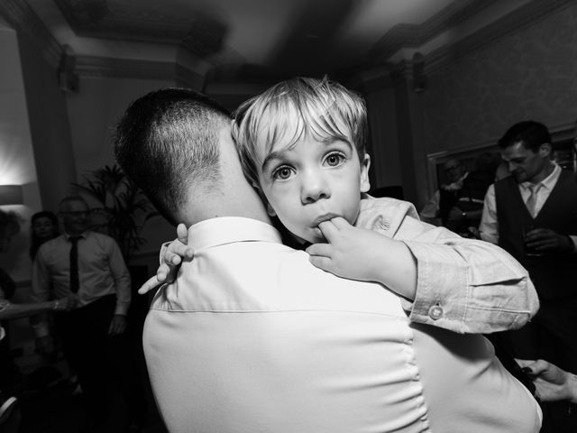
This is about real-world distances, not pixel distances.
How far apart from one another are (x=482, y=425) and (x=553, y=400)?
2.18 feet

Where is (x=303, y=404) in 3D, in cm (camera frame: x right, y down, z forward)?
(2, 27, 54)

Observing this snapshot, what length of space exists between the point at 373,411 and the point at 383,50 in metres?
7.43

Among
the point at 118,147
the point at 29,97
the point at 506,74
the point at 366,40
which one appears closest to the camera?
the point at 118,147

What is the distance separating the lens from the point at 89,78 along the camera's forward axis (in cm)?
606

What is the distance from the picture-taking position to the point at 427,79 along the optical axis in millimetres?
6902

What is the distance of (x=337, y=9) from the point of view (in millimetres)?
5566

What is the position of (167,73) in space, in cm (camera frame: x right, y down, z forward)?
(-206, -242, 636)

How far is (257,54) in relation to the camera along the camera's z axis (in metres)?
7.11

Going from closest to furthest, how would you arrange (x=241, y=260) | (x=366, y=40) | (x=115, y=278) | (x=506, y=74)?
1. (x=241, y=260)
2. (x=115, y=278)
3. (x=506, y=74)
4. (x=366, y=40)

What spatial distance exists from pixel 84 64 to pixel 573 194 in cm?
662

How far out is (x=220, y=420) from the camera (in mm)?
606

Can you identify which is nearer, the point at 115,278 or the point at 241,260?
the point at 241,260

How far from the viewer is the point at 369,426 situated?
1.74 ft

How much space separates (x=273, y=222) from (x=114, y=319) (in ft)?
9.17

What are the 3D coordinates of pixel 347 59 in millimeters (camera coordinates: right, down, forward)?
(1157, -3082, 7352)

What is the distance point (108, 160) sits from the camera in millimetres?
6219

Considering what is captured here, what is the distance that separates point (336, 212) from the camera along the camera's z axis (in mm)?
733

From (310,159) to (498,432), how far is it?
0.56 m

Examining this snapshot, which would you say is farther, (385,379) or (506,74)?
(506,74)

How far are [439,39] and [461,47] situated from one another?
1.62ft

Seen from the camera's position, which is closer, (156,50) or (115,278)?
(115,278)

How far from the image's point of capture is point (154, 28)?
564 cm
